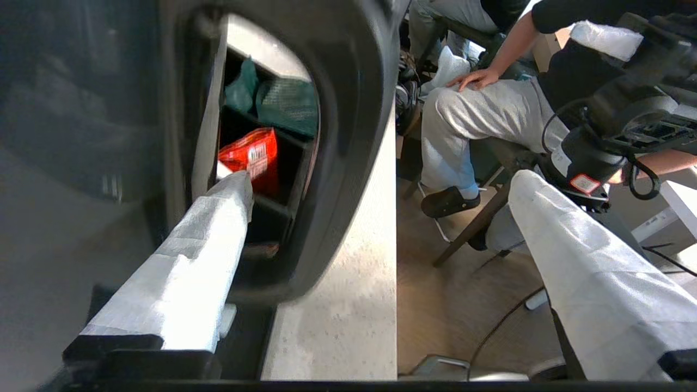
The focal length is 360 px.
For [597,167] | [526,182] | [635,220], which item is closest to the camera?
[526,182]

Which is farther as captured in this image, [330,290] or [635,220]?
[635,220]

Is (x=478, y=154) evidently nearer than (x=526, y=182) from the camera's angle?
No

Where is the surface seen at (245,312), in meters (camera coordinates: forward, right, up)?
(0.261, -0.078, -0.084)

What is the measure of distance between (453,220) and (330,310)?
152.3 cm

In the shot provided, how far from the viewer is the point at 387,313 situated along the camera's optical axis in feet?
1.028

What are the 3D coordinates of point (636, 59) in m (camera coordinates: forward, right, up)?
(0.406, 0.334, 0.162)

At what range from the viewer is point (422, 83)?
203.4 centimetres

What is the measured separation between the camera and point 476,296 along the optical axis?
1.563m

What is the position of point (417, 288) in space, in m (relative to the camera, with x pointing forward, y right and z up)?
(1.482, 0.284, -0.377)

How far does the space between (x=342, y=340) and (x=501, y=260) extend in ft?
5.473

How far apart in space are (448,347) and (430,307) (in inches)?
6.46

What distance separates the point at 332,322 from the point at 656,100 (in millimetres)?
461

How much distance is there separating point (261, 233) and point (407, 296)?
124.1 cm

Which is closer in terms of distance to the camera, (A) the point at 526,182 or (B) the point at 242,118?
(A) the point at 526,182

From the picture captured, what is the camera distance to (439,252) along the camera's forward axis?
5.438ft

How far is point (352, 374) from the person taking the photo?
26.6cm

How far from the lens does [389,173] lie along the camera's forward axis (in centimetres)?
44.4

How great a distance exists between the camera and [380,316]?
1.016 ft

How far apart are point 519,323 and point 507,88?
101.4 cm

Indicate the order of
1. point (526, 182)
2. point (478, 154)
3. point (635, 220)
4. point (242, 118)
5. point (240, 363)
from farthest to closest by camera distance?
point (478, 154) > point (635, 220) > point (242, 118) > point (240, 363) > point (526, 182)

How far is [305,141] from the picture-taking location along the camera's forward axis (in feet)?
1.053

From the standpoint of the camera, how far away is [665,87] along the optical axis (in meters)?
0.414
